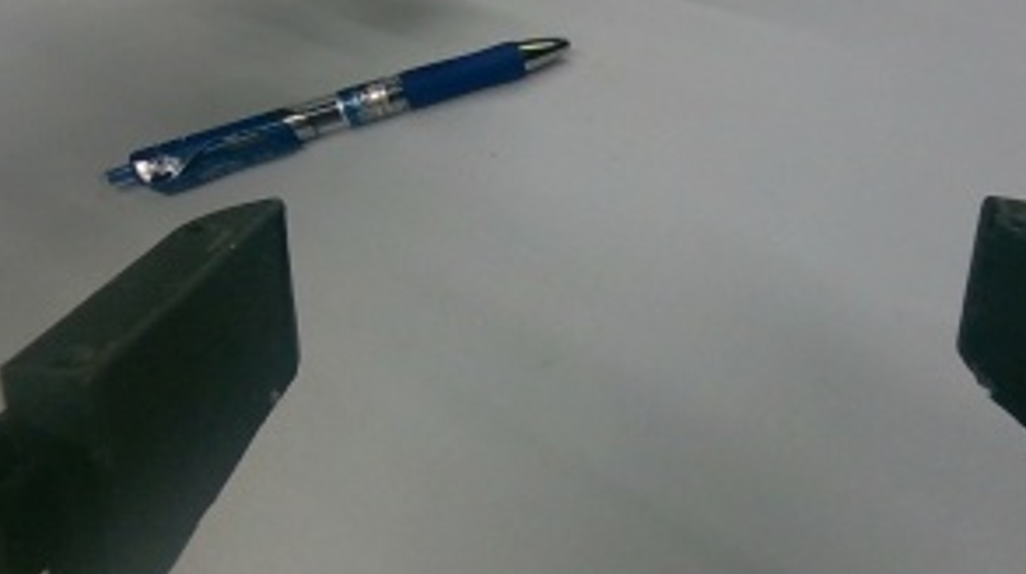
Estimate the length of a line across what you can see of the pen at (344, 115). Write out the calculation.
Physical span: about 14.9 cm
Edge pixels: (112, 185), (565, 49)
Span in pixels = sqrt((565 - 112)^2 + (185 - 49)^2) = 473 px
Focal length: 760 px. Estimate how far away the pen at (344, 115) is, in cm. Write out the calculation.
Distance = focal length * physical span / span in pixels = 760 * 14.9 / 473 = 23.9 cm
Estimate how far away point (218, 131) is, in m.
0.23
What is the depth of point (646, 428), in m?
0.17
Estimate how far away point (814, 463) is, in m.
0.16
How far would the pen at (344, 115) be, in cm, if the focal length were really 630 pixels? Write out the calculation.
Distance = focal length * physical span / span in pixels = 630 * 14.9 / 473 = 19.8 cm
